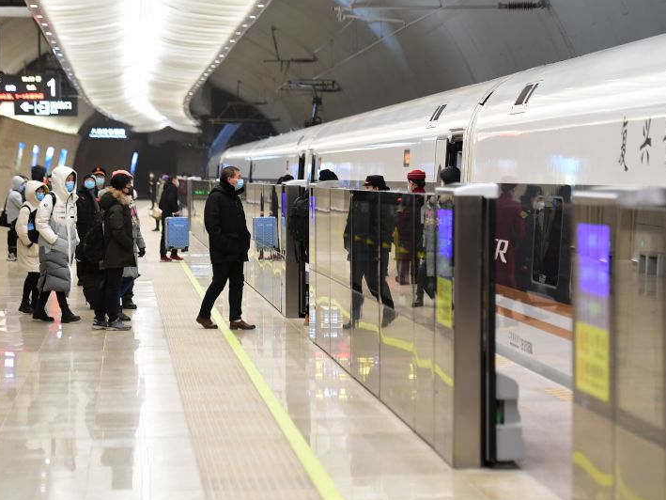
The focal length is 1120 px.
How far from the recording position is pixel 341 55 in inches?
1385

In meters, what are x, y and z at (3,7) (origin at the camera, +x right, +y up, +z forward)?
(-6.38, 4.70, 21.76)

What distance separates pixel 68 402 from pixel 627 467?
5071 mm

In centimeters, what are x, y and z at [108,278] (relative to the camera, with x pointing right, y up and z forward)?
(-243, -31, 1214)

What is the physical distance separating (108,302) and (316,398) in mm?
4576

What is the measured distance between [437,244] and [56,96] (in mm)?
25543

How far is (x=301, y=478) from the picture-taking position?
6.17 m

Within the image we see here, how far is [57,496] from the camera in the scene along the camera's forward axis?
583cm

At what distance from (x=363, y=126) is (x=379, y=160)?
231 cm

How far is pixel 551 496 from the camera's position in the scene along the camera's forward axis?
5771 millimetres

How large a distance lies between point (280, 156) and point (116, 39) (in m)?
9.79

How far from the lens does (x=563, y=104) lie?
33.7 feet

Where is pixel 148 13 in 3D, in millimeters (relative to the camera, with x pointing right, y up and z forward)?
(-3125, 4010, 19041)

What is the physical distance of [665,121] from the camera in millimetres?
8003

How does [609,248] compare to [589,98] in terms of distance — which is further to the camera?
[589,98]

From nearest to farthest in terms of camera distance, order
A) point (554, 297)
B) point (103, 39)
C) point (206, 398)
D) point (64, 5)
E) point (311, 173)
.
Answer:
point (206, 398) < point (554, 297) < point (64, 5) < point (103, 39) < point (311, 173)

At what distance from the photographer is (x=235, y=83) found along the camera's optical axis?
54.8 meters

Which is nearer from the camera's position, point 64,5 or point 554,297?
point 554,297

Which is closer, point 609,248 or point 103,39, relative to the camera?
point 609,248

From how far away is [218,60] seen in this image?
25033mm

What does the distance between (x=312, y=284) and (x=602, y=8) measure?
8915mm

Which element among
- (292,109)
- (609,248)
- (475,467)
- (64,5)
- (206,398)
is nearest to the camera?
(609,248)

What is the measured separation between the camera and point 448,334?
6.49 meters
